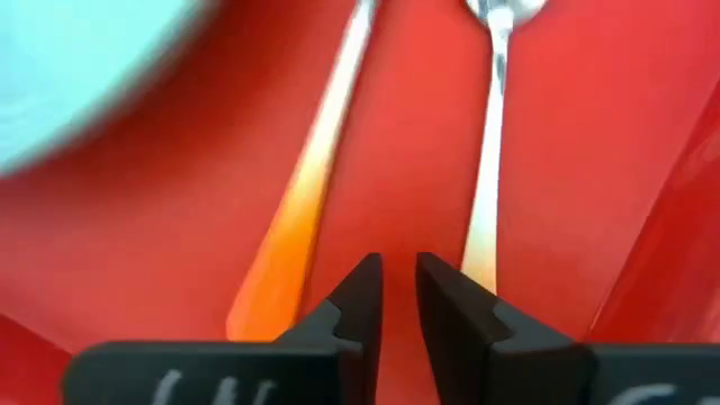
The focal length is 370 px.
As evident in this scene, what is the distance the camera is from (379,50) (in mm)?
115

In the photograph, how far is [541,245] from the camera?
0.109 meters

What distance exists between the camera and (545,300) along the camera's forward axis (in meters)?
0.109

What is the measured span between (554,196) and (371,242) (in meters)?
0.057

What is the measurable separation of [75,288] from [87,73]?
0.236ft

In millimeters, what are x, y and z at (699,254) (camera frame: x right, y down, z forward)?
(95, 14, 101)

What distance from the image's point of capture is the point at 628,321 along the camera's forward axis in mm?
105

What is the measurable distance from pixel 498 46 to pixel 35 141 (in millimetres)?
139

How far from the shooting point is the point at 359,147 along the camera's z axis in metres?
0.116

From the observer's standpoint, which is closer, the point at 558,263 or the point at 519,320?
the point at 519,320

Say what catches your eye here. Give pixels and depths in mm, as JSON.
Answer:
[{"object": "fork", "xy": [304, 192], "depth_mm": 116}]

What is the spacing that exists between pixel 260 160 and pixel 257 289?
4.2 cm

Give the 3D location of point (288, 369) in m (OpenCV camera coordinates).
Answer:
(-0.007, 0.016, 0.034)

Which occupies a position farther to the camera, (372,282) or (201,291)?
(201,291)

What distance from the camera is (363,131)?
11.5cm

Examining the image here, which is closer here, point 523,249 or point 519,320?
point 519,320

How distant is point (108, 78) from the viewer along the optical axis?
0.349 feet

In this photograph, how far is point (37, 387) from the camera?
0.364 ft
